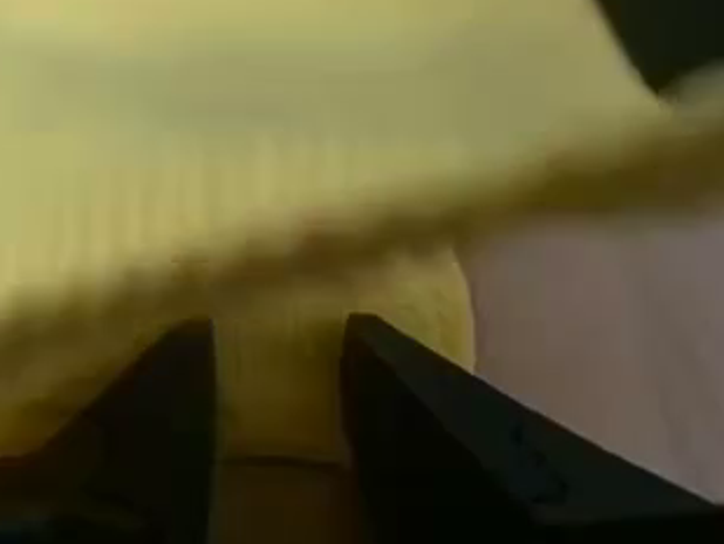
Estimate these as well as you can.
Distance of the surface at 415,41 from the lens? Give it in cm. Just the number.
13.6
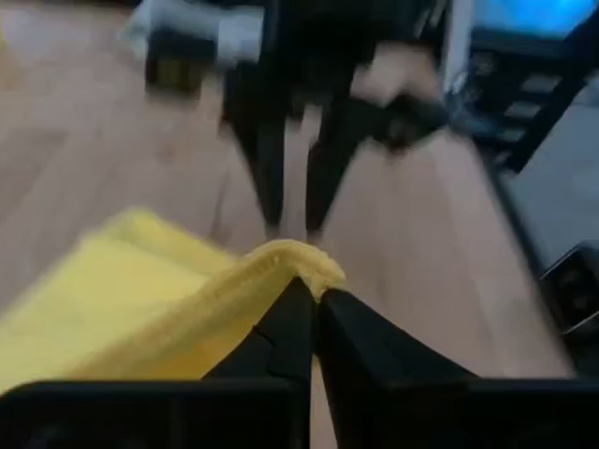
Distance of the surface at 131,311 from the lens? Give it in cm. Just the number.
23.2
